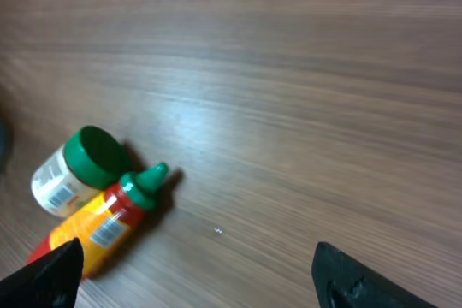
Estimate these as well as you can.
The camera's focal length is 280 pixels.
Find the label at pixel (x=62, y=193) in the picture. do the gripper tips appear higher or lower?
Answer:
lower
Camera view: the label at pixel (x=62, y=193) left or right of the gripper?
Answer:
left
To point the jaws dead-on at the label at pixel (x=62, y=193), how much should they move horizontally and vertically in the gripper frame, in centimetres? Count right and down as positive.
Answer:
[-13.3, 7.6]
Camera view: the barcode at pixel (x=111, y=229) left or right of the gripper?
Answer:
left
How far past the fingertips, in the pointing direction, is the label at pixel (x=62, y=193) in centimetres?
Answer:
15.6
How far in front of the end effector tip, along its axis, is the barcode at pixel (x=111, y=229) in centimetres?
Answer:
13.3
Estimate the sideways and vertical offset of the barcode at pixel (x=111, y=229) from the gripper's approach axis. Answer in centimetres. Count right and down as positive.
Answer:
[-8.1, 10.1]
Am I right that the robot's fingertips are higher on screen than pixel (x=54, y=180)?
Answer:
no
